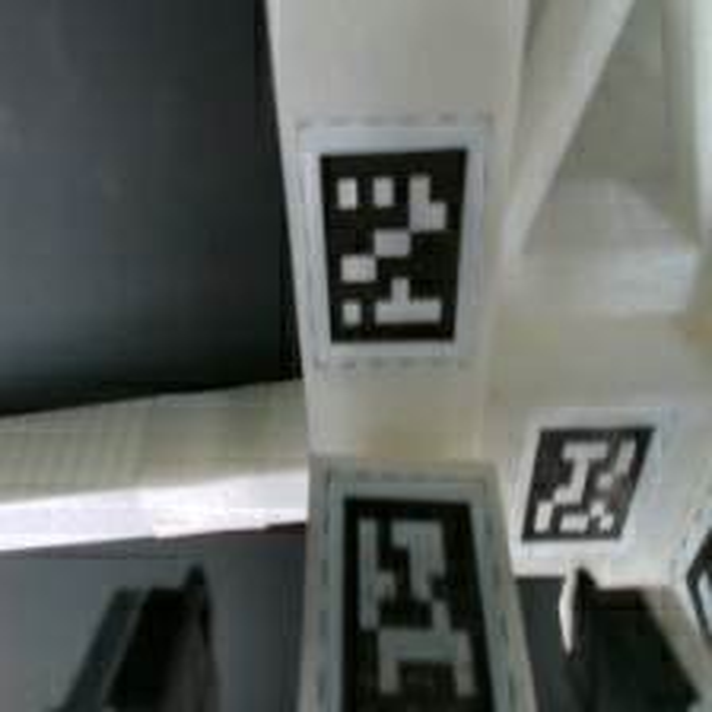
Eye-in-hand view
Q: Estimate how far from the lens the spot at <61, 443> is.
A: about 24.0 centimetres
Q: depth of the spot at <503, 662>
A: about 6.2 centimetres
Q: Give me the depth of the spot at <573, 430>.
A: about 9.0 centimetres
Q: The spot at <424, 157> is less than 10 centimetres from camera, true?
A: yep
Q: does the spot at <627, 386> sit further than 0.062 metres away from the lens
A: yep
